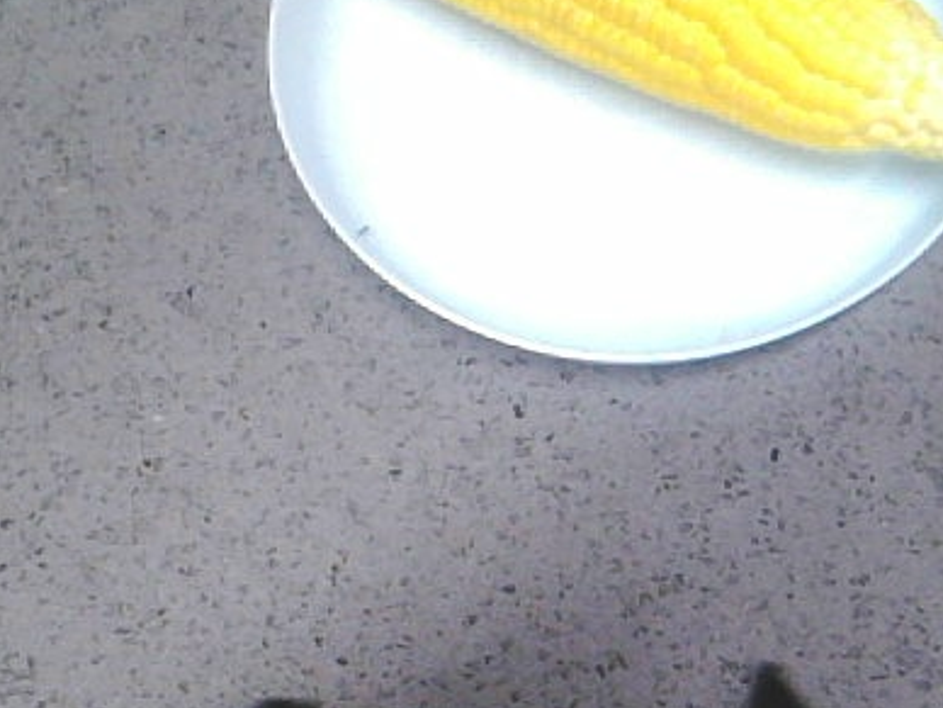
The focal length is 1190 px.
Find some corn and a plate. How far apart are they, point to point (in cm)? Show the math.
Corn: pixel (829, 66), depth ≈ 26.4 cm
Plate: pixel (574, 215), depth ≈ 30.0 cm
Offset in the image plane ≈ 6.0 cm
Depth offset = 30.0 - 26.4 = 3.6 cm
Straight-line distance = sqrt(offset in the image plane^2 + depth offset^2) = sqrt(6.0^2 + 3.6^2) = 7.0 cm
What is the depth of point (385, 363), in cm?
29.4
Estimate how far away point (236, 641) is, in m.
0.275
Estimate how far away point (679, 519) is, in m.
0.278
